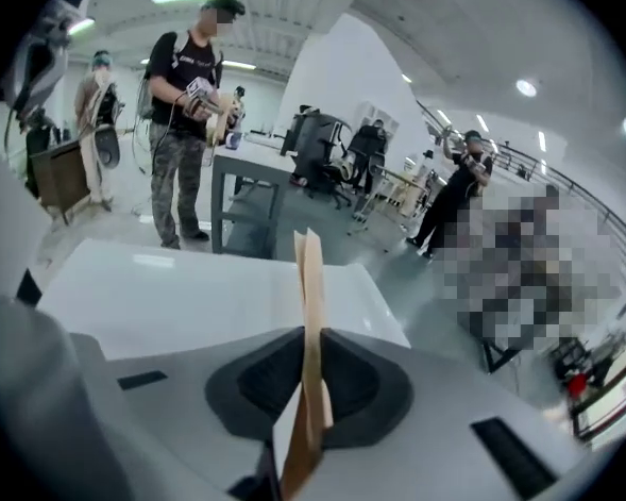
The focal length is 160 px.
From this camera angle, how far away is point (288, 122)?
2166 mm

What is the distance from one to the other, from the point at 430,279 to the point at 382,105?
3.62m

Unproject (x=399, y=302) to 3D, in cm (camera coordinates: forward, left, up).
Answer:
(96.0, -56.7, -34.6)

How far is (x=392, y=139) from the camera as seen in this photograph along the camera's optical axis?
3185 mm

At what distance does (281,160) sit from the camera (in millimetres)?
873

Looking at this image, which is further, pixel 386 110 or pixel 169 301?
pixel 386 110

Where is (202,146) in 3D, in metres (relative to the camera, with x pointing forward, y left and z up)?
(0.779, 0.690, 0.645)

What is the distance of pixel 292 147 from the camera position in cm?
225.3

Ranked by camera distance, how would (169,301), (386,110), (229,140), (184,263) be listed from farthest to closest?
(386,110)
(229,140)
(184,263)
(169,301)

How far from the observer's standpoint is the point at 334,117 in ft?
5.73

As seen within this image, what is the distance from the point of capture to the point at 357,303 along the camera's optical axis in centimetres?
19.6

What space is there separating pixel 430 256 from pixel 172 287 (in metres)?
2.39

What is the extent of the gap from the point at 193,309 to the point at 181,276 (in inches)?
1.70

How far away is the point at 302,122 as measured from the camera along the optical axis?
2.04m

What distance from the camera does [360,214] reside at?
1918 mm

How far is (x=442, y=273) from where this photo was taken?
155.9 centimetres

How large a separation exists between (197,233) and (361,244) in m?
1.43

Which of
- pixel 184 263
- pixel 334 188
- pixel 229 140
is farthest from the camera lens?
pixel 334 188

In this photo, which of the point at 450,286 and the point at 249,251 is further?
the point at 450,286

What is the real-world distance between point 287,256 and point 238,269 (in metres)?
0.78

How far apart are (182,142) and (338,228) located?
1.36 metres

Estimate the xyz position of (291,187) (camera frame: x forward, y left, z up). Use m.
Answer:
(1.999, 0.278, 0.816)
